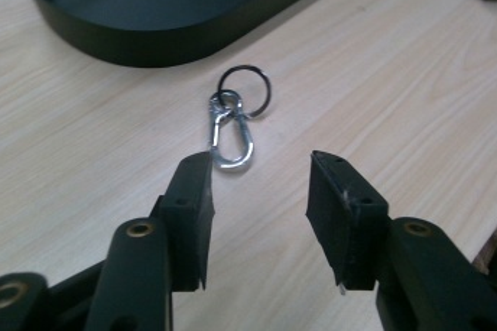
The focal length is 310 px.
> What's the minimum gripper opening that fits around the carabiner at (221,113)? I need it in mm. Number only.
19
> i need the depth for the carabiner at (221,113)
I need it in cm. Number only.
17.6
